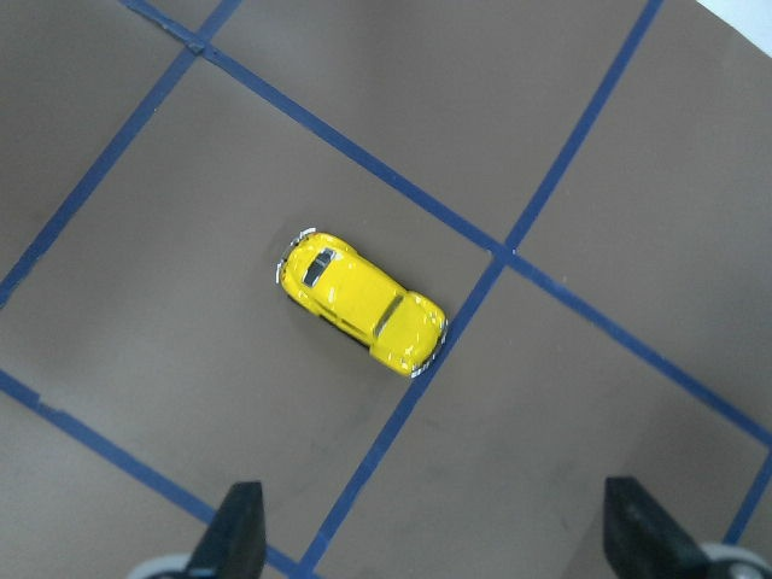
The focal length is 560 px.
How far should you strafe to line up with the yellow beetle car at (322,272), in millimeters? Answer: 51 left
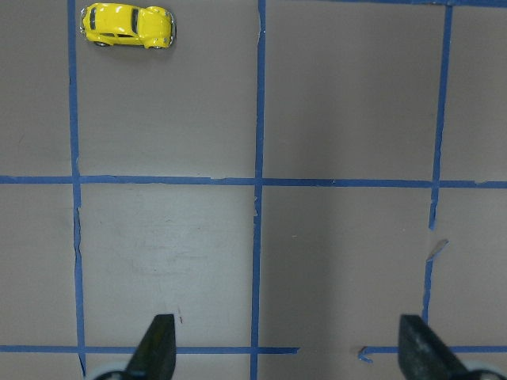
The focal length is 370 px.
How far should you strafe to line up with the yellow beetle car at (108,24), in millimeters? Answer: 188 left
